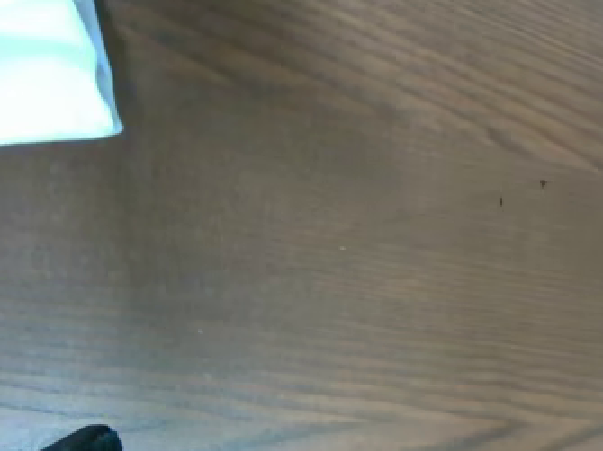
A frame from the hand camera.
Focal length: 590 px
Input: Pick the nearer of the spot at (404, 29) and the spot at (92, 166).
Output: spot at (92, 166)
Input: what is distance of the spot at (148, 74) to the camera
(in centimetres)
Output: 32.3
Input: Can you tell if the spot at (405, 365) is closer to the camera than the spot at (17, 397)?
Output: No.
